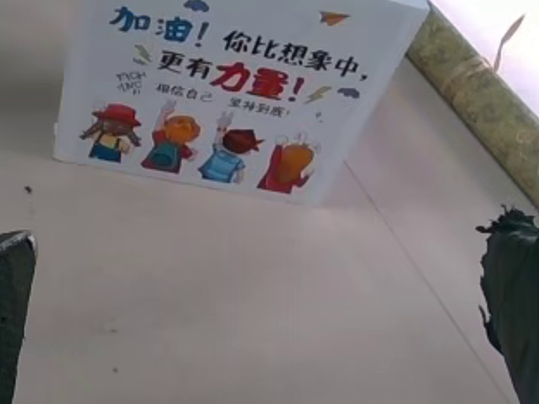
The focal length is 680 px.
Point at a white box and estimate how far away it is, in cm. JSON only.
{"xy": [242, 40], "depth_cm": 35.7}
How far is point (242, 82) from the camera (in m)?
0.374
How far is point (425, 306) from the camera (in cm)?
38.4
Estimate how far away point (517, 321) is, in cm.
9.3
